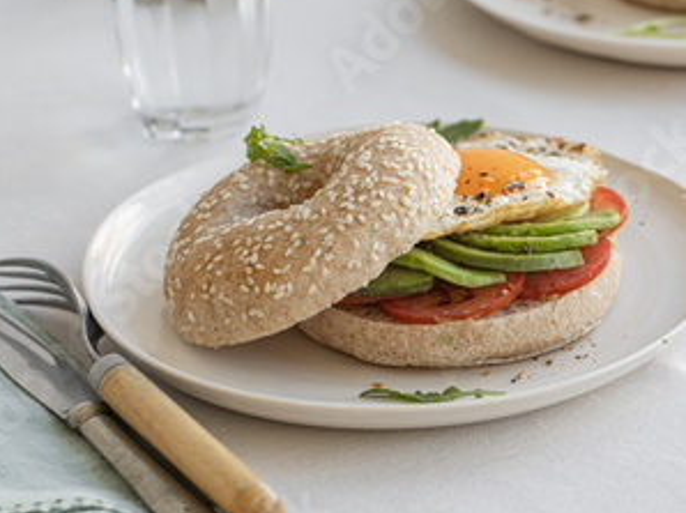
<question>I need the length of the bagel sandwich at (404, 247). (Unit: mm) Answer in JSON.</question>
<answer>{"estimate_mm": 130}</answer>
